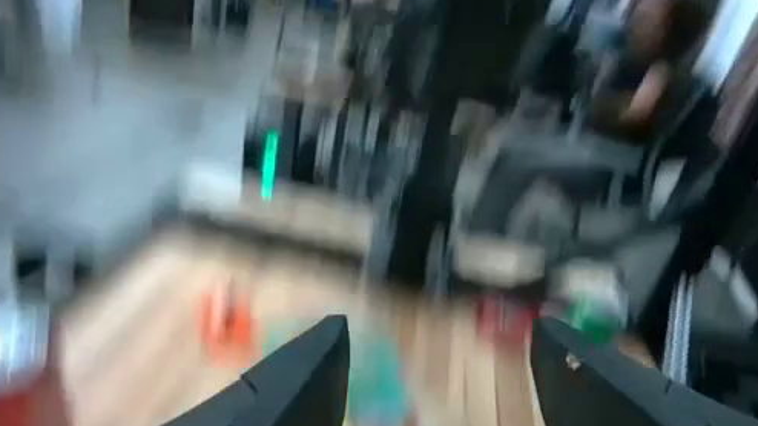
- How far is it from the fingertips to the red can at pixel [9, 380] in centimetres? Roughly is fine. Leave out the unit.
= 36
